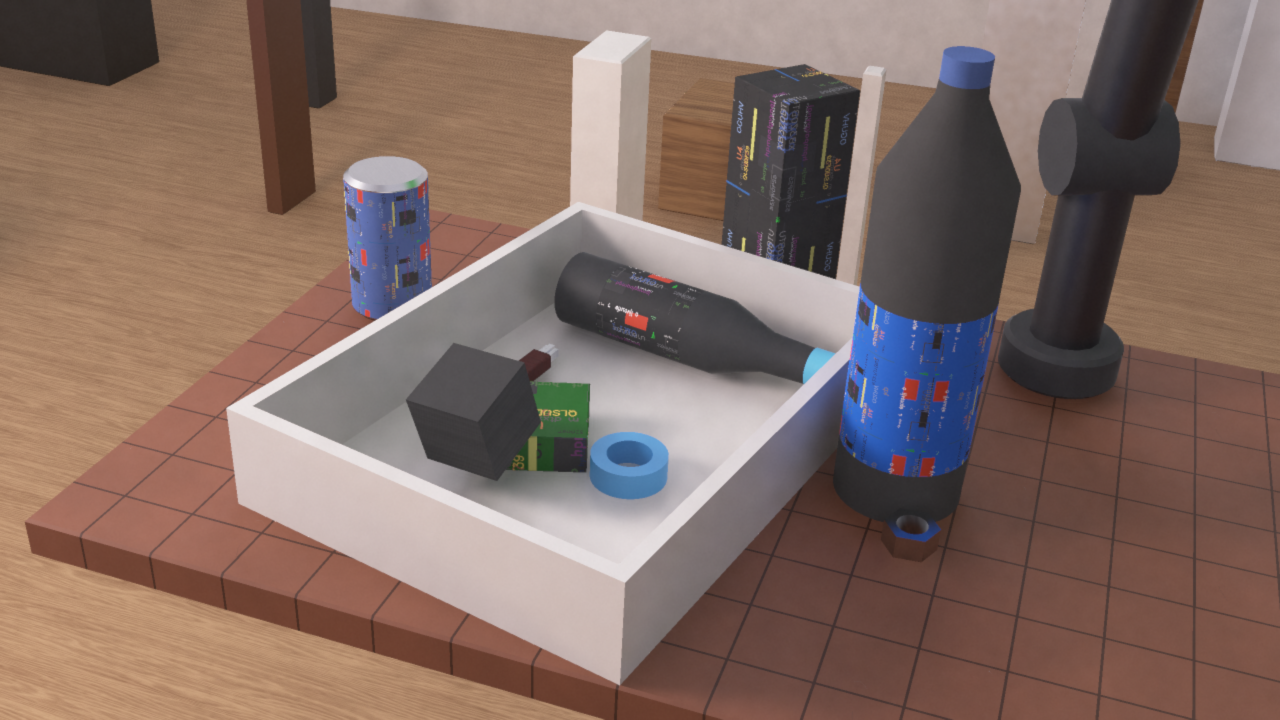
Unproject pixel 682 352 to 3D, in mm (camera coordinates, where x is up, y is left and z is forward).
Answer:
(6, -33, 1066)

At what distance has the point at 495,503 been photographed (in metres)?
0.93

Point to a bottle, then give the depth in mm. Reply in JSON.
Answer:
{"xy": [677, 321], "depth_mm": 1061}

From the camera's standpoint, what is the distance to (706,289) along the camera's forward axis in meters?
1.13

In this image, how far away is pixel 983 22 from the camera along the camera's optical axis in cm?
389.5

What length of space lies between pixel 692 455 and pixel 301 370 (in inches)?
10.90

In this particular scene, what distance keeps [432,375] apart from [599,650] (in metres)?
0.23

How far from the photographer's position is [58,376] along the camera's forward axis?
2.48m

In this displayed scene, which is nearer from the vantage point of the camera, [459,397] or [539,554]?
[539,554]

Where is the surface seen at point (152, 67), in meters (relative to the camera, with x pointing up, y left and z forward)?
(0.816, 1.360, 3.881)

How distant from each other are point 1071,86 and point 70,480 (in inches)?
113.41

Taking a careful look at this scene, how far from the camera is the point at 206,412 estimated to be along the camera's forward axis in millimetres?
1014

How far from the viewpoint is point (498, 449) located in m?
0.90

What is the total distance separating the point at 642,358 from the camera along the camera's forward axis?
110.2 cm

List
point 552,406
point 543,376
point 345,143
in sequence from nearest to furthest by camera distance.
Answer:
point 552,406 < point 543,376 < point 345,143

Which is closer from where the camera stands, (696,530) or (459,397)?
(696,530)

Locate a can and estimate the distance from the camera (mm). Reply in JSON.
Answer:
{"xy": [387, 233], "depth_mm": 1095}

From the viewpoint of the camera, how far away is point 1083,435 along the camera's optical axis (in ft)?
3.41

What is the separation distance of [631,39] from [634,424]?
166.7cm
